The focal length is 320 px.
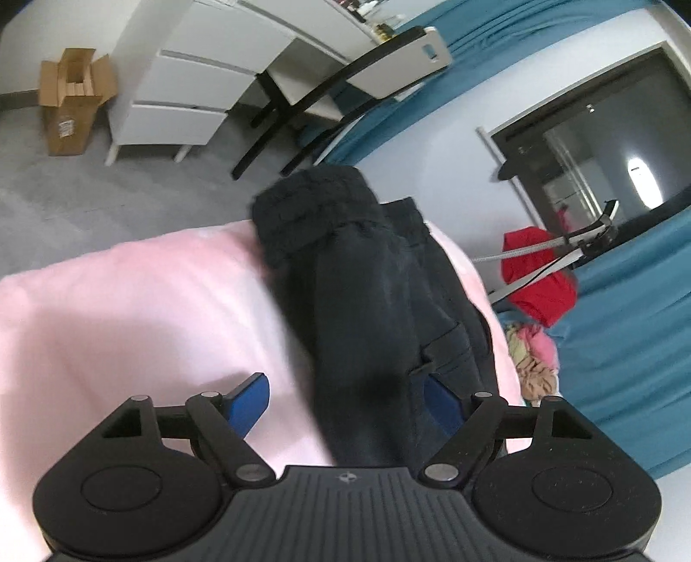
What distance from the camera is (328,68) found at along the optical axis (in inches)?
52.81

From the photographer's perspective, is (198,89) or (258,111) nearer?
(198,89)

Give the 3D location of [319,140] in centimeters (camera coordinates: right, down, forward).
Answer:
(-12.5, -79.9, 146.6)

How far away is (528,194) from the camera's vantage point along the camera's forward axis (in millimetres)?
1551

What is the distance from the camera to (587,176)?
136.6cm

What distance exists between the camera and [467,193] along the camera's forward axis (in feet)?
5.516

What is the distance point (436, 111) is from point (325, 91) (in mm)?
902

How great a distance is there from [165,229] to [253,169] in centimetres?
63.0

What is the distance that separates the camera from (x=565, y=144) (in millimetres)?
1380

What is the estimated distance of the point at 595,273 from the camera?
1.264m

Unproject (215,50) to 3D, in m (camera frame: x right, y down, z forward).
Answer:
(-0.374, -0.727, 0.678)

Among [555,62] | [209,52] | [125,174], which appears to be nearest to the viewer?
[209,52]

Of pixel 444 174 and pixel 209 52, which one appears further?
pixel 444 174

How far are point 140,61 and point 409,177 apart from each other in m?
1.535

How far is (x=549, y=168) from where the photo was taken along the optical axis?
1464 millimetres

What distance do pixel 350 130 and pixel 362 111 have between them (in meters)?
0.434

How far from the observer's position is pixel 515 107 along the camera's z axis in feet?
4.633

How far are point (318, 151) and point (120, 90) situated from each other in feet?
4.049

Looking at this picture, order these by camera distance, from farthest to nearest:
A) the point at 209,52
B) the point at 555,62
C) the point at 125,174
the point at 555,62, the point at 125,174, the point at 209,52

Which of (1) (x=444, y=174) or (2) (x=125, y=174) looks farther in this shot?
(1) (x=444, y=174)

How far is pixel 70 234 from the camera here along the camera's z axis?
0.688 metres

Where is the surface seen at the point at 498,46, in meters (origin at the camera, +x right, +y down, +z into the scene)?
(0.852, -1.425, 1.244)

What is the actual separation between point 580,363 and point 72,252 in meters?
2.224
